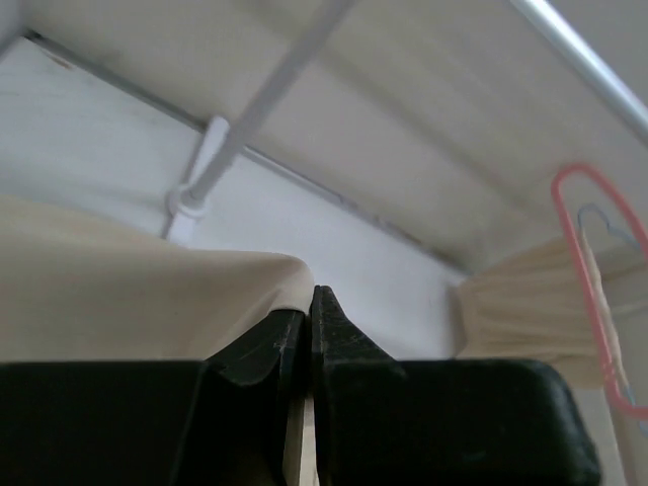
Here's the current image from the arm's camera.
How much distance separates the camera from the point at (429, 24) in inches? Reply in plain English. I'd estimate 20.8 inches.
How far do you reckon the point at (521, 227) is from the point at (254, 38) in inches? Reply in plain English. It's about 25.7 inches.
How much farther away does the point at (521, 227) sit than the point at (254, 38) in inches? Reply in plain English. 11.2 inches.
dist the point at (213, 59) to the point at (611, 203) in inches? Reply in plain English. About 30.3 inches apart.
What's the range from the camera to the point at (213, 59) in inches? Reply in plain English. Roughly 23.9 inches.
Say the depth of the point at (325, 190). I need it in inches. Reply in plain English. 31.7 inches, roughly.
